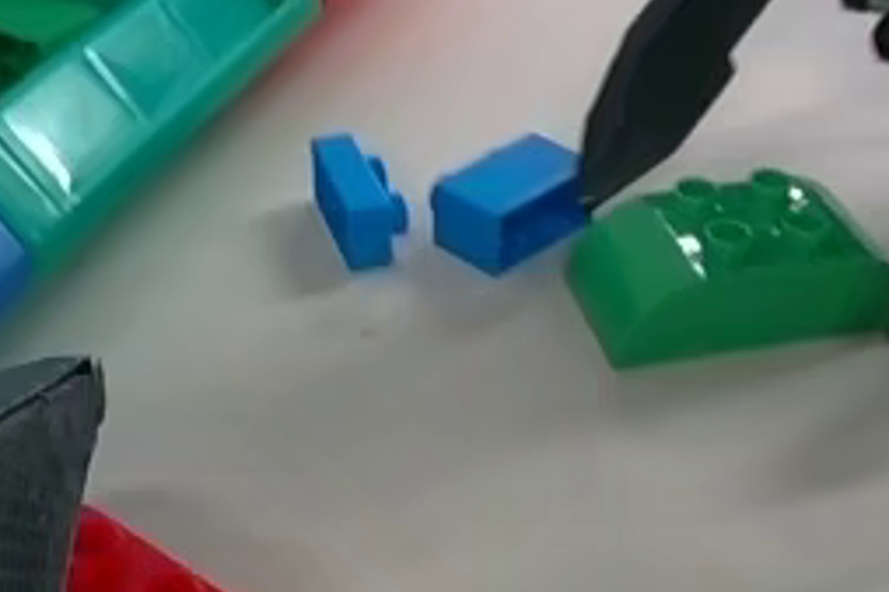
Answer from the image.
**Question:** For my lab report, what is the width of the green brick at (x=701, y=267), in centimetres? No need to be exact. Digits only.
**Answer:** 3

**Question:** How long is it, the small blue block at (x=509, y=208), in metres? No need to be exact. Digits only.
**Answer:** 0.03

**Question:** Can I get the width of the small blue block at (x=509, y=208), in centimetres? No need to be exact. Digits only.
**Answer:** 2

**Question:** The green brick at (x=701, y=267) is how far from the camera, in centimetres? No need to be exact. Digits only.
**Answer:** 24

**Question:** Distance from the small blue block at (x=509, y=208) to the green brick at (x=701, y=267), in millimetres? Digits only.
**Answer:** 42

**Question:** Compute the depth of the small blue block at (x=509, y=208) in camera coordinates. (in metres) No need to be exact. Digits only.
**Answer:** 0.26

